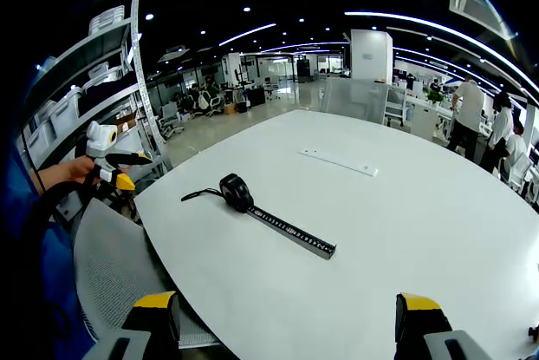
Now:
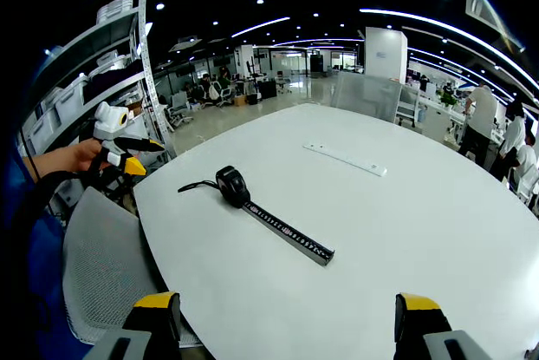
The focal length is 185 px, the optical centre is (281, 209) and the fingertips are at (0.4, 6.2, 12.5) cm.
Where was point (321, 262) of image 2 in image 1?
[324, 256]
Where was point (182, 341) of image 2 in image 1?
[189, 341]
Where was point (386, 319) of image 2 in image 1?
[387, 316]
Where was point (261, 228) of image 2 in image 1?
[265, 230]
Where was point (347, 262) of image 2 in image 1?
[348, 259]
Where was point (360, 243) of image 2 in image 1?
[358, 238]
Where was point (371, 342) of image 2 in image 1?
[372, 337]
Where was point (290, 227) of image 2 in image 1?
[294, 227]
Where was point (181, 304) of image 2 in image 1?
[194, 307]
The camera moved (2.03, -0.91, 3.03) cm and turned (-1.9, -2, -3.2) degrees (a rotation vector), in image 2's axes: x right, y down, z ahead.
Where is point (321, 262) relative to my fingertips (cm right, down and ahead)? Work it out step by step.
Same point in image 1: (324, 256)
Lens distortion: small
With the camera's turn undone = (324, 256) rotated by (1.9, 2, 3.2) degrees = (328, 252)
Disparity in y = 252 - 262 = -10 px
Pixels from centre = 252 - 209 = 43 px
Depth = (focal length * move down - pixels from centre * move ahead) / disparity = (185 * (-0.91) - 43 * 3.03) / (-10) = (-168.35 - 130.29) / (-10) = -298.64 / (-10) = 29.9 cm
Right of the camera: about 6.6 cm
Down from the camera: about 8.8 cm
Offset = (right, down, depth) - fingertips = (6.6, 8.8, 29.9) - (0.4, 6.2, 12.5) = (6.2, 2.6, 17.4) cm
Would the fingertips close on that exact spot? no
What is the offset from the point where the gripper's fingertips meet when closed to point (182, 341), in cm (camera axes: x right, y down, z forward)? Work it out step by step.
Same point in image 1: (189, 341)
Lens distortion: too large to triangulate
Estimated depth: about 20.4 cm
Right of the camera: about -15.7 cm
Down from the camera: about 20.8 cm
Offset = (right, down, depth) - fingertips = (-15.7, 20.8, 20.4) - (0.4, 6.2, 12.5) = (-16.1, 14.6, 7.9) cm
Would the fingertips close on that exact spot? no
